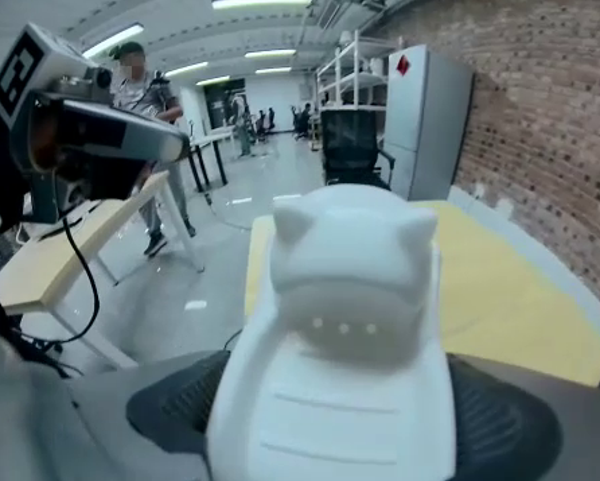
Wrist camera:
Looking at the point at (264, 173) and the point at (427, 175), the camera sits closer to the point at (427, 175).
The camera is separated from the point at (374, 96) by 2.89 m.
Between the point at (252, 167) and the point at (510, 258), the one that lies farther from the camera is the point at (252, 167).
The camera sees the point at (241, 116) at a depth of 4.18 m.
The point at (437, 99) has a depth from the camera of 1.15 m.
